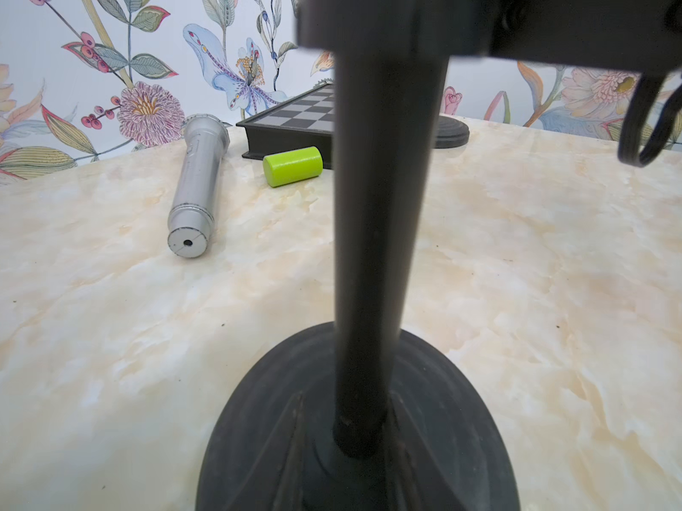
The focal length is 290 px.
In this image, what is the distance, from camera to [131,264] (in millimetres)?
214

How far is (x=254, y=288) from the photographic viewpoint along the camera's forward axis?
193 millimetres

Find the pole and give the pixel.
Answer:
(379, 221)

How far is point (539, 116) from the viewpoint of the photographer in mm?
534

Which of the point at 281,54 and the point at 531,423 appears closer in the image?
the point at 531,423

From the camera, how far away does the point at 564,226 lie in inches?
9.86

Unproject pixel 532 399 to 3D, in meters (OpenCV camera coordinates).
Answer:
(0.091, 0.064, 0.136)

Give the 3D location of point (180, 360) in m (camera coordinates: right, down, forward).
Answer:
(-0.084, 0.052, 0.154)

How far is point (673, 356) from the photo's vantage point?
15.3 cm

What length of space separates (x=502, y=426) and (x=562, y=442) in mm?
24

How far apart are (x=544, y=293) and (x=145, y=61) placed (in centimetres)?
53.8

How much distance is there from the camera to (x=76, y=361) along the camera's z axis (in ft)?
0.507

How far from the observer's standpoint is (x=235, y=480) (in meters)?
0.090

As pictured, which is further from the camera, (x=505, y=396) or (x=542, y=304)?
(x=542, y=304)

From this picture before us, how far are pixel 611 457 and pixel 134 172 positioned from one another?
1.495 ft

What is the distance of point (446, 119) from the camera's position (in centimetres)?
44.5

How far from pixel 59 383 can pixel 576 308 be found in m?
0.291
